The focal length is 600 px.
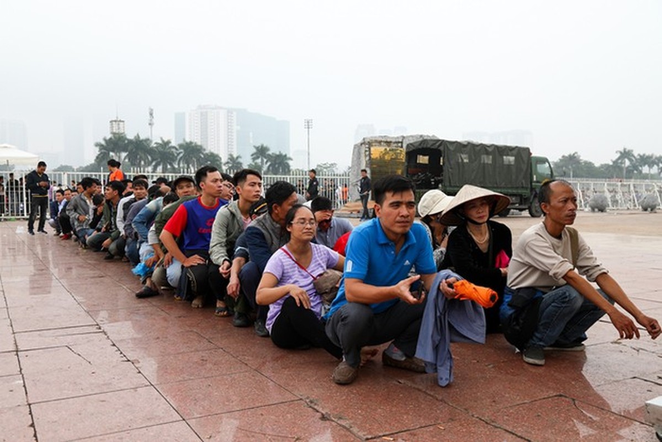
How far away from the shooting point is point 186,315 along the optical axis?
5059 millimetres

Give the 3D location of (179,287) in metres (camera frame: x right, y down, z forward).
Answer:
(-1.39, 0.61, 5.53)

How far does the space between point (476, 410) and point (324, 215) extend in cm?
212

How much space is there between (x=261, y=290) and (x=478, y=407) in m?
1.52

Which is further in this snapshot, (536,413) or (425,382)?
(425,382)

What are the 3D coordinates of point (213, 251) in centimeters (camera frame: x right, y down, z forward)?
(-98, 25, 499)

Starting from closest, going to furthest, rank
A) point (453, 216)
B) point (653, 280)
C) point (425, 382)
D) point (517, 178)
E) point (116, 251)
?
1. point (425, 382)
2. point (453, 216)
3. point (653, 280)
4. point (116, 251)
5. point (517, 178)

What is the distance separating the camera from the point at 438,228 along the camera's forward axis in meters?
4.93

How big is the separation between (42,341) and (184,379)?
1.47 m

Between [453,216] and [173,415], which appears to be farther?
[453,216]

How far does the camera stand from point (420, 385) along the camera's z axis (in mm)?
3242

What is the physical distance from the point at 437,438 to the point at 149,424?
1270 mm

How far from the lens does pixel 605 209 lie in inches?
1018

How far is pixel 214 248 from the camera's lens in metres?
5.01

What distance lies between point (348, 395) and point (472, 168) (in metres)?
18.3

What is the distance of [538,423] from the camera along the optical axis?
106 inches

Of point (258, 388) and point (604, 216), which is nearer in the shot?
point (258, 388)

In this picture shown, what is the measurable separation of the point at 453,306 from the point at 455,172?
1744 centimetres

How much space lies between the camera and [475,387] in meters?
3.20

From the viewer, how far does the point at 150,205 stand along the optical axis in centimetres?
677

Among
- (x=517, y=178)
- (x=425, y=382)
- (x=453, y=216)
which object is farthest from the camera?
(x=517, y=178)

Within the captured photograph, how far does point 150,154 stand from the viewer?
6625 centimetres

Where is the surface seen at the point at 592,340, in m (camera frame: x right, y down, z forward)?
(1.81, 0.82, 4.16)
